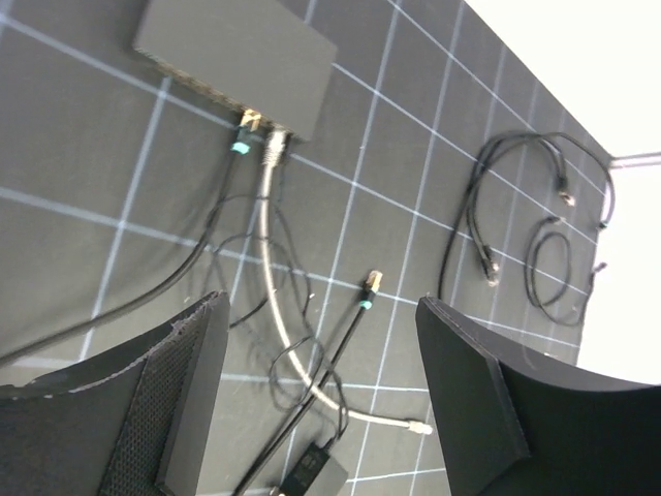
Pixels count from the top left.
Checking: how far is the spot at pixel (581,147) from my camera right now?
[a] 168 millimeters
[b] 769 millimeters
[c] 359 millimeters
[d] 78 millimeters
b
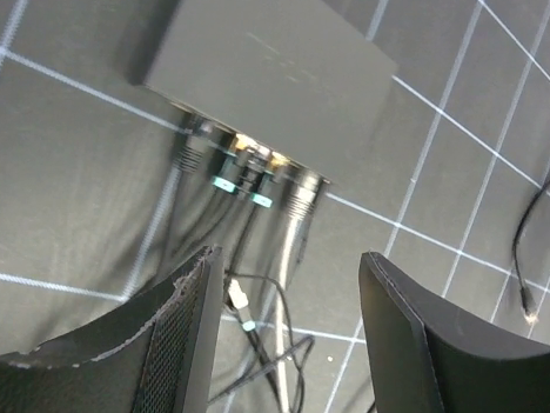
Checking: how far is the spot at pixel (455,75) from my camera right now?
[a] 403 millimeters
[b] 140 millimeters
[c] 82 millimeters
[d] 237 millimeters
a
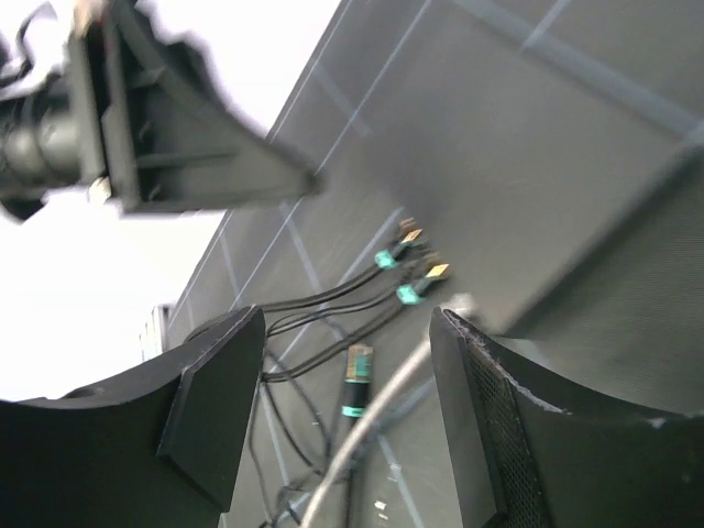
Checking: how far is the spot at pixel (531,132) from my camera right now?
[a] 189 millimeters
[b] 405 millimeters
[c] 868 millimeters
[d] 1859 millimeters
a
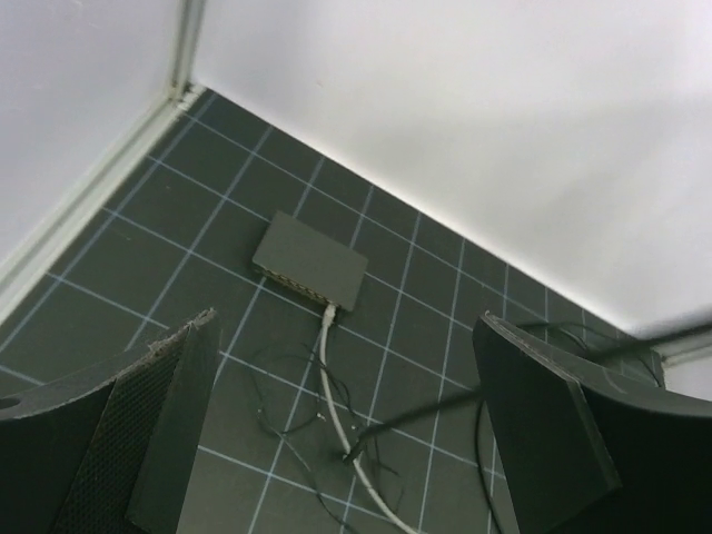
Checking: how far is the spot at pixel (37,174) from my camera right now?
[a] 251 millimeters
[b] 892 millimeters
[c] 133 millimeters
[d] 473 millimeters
d
